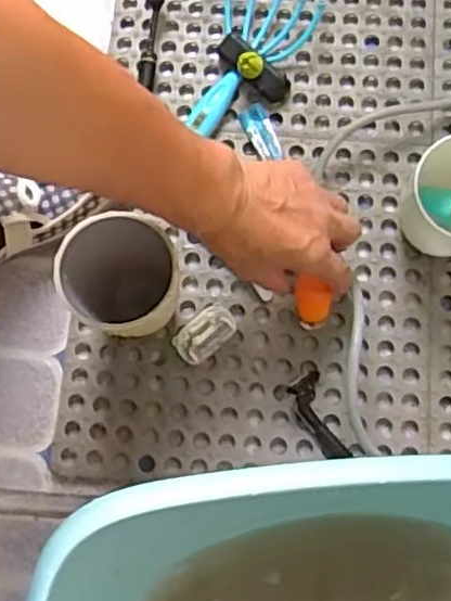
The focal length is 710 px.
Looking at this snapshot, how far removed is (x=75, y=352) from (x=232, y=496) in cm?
26.9

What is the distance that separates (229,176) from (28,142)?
0.525 feet

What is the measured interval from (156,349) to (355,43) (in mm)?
321

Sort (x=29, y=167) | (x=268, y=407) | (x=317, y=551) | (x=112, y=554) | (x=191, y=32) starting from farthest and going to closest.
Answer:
(x=191, y=32), (x=268, y=407), (x=317, y=551), (x=112, y=554), (x=29, y=167)

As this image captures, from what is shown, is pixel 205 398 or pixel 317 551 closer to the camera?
pixel 317 551

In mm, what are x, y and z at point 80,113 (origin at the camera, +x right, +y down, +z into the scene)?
(-62, -80, 300)

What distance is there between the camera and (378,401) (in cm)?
56.3

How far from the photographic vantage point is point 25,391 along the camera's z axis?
57.5 cm

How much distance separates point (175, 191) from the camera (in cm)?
39.5

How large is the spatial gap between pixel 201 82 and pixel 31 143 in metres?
0.346

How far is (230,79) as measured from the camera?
602 mm

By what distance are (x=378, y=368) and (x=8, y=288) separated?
309 millimetres

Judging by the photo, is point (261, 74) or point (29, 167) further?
point (261, 74)

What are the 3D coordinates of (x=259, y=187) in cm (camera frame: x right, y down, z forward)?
(2.2, -7.4, 46.0)

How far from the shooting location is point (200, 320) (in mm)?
558

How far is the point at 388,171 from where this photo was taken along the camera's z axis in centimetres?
59.7

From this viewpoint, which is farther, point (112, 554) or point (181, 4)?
point (181, 4)

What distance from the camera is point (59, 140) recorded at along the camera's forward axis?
1.003ft

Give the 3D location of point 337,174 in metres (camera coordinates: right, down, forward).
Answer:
(0.095, -0.107, 0.598)

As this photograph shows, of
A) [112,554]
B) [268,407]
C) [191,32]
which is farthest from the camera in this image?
[191,32]

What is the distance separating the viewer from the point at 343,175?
1.959ft

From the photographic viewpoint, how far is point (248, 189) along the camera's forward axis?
455mm

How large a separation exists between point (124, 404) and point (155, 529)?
0.209 metres
